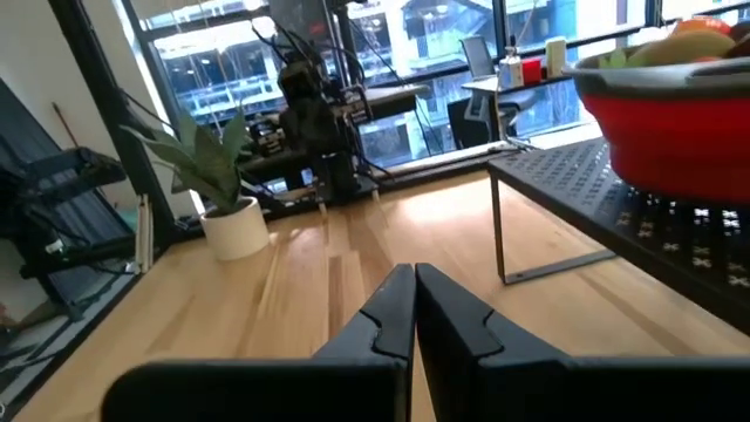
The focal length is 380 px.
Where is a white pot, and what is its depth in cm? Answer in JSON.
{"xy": [236, 232], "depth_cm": 60.3}
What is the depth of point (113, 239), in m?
0.794
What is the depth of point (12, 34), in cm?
281.4
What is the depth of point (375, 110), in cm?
116.0
